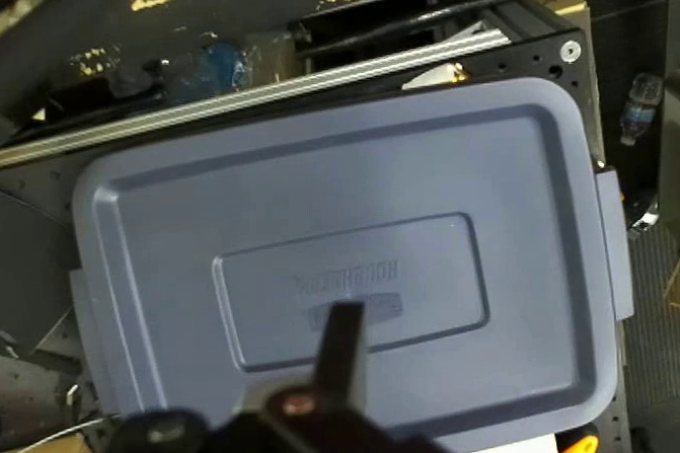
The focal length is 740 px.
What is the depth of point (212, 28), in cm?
58.1
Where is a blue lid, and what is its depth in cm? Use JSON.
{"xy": [411, 204], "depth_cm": 52.1}
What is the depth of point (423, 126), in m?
0.498
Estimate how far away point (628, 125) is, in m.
1.452
